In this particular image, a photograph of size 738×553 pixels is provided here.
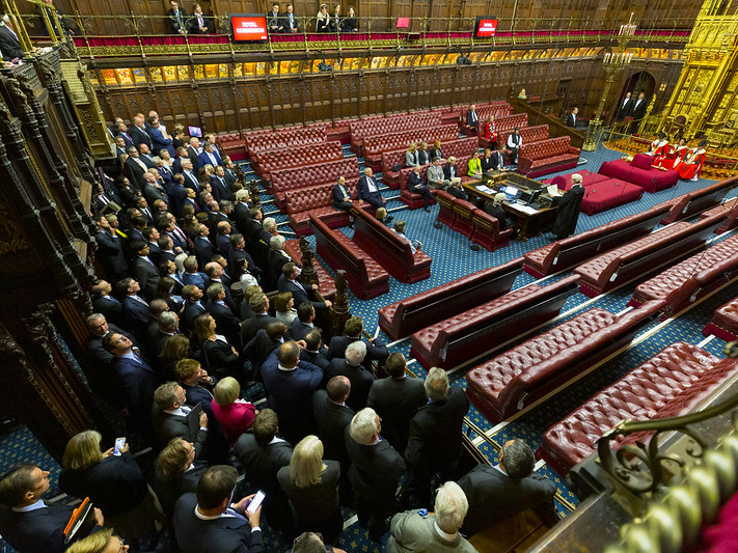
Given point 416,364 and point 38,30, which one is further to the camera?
point 38,30

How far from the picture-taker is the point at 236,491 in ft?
11.9

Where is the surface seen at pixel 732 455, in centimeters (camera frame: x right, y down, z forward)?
(56, 28, 59)

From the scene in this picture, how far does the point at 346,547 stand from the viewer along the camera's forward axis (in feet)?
10.5

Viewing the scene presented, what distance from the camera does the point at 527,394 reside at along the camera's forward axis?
12.7 feet

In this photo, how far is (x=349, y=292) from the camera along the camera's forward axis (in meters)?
6.80

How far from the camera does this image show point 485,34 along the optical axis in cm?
1543

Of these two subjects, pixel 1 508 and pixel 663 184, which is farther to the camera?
pixel 663 184

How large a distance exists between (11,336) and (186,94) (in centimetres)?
1088

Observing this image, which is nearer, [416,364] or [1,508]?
[1,508]

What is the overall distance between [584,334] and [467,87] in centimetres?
1505

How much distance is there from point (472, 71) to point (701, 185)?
958cm

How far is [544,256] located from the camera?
7070mm

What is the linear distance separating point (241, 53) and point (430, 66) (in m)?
7.68

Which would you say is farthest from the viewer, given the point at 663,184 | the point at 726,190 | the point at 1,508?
the point at 663,184

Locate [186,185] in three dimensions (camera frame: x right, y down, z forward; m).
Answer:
(-3.74, -1.86, 7.32)

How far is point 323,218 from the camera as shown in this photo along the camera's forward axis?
337 inches

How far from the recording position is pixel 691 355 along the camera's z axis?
424cm

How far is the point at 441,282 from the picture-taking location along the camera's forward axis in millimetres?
7060

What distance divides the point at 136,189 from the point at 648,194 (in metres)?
13.4

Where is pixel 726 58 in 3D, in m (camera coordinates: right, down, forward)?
(12.38, -7.58, 13.27)

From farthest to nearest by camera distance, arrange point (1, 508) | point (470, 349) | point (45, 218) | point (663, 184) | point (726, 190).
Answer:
point (663, 184), point (726, 190), point (470, 349), point (45, 218), point (1, 508)

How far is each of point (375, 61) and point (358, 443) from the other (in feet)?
48.5
